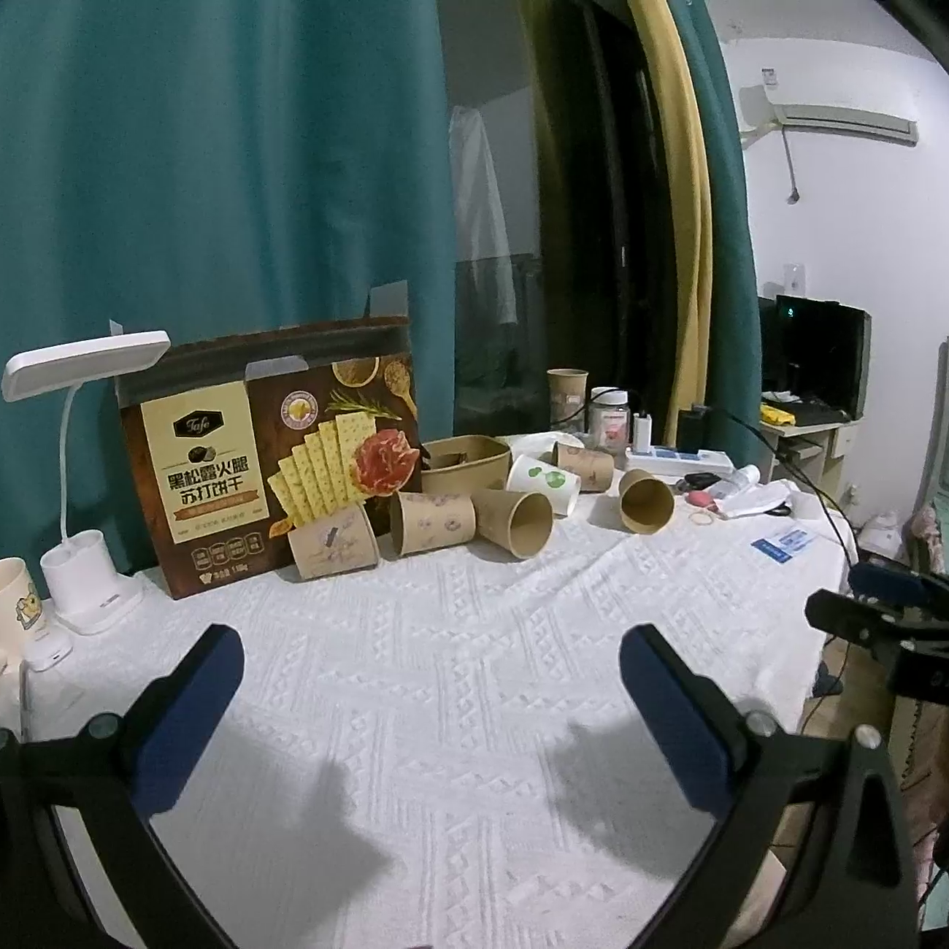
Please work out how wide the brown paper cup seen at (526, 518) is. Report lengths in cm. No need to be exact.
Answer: 6 centimeters
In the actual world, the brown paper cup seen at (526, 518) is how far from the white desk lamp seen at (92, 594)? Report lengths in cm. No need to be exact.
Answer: 50 centimeters
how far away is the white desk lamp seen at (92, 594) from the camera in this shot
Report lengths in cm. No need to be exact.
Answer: 39 centimeters
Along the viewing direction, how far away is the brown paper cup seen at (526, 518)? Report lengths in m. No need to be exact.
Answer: 0.50 meters
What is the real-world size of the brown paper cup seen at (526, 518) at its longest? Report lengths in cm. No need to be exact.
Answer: 9 centimeters
